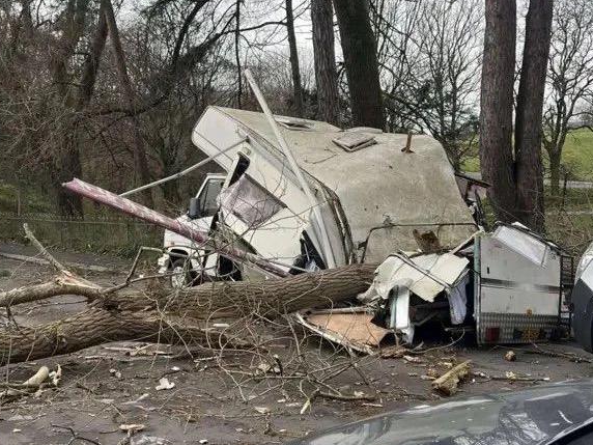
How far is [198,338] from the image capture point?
666 centimetres

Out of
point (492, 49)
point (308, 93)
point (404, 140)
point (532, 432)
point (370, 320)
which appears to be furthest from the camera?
point (308, 93)

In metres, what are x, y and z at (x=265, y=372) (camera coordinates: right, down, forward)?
(-0.26, 1.26, 6.02)

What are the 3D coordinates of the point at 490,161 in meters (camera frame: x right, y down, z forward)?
(3.32, -1.04, 12.24)

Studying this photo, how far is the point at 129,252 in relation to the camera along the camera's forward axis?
1869 centimetres

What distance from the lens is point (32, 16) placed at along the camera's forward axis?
61.2 ft

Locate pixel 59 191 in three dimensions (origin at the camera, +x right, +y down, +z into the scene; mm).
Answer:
(-7768, -1020, 23513)

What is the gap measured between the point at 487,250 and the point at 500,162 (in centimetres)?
558

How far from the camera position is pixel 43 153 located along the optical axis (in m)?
18.9

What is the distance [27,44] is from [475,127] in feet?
39.4

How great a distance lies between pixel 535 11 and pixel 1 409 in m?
11.0

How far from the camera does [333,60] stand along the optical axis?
14202mm

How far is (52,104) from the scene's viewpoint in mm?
18819

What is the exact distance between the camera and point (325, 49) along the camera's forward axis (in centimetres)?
1409

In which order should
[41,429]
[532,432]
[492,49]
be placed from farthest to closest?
[492,49] → [41,429] → [532,432]

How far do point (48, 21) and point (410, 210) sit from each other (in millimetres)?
13909

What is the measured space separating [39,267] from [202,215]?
301 cm

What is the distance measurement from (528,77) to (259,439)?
393 inches

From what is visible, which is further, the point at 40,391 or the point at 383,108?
the point at 383,108

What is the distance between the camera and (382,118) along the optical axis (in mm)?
13549

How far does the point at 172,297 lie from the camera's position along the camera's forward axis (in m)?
6.85

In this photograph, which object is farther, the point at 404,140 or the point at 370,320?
the point at 404,140

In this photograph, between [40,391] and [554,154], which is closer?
[40,391]
